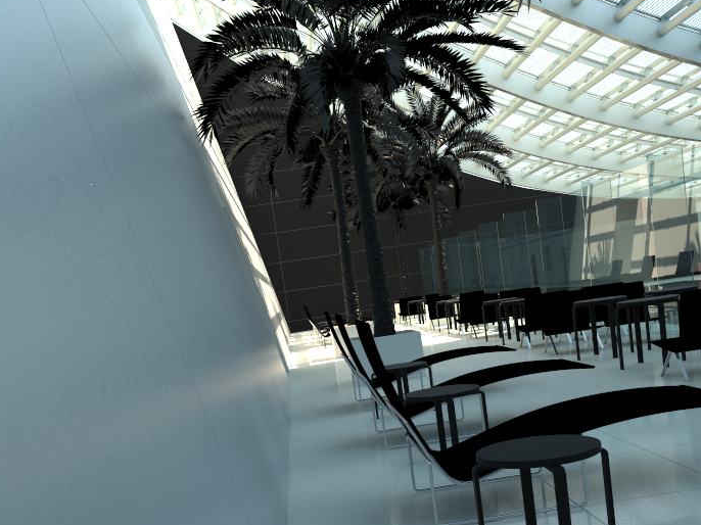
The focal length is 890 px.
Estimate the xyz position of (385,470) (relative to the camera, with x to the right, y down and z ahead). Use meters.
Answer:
(0.26, 1.52, 6.39)

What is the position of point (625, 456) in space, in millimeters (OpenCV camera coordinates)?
(1827, 1276, 5810)

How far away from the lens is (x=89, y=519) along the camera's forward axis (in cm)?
164

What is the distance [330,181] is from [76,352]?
36.2 metres

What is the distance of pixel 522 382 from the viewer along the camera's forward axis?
10.4 m

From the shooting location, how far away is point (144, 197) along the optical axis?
463cm

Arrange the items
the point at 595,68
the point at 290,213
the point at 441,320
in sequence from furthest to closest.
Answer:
the point at 290,213, the point at 441,320, the point at 595,68

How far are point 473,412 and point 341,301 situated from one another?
29.2 metres

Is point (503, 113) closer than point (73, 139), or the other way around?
point (73, 139)

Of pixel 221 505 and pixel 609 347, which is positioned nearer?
pixel 221 505

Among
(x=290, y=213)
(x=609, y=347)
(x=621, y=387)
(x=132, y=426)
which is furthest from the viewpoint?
(x=290, y=213)

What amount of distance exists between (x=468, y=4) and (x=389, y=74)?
2.36 m

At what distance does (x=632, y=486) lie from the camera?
500 cm

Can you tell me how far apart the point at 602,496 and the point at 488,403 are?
13.8 feet

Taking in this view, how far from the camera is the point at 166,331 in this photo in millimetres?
3545

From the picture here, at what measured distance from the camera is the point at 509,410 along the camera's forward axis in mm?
8460

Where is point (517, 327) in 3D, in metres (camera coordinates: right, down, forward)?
(2.87, 1.12, 15.37)

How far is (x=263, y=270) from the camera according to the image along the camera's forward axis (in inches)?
1171

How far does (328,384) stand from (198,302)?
328 inches

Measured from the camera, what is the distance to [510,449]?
3.99 meters

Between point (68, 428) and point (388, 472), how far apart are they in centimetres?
477

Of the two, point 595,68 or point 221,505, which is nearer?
point 221,505

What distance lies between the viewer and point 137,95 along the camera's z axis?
6.68m
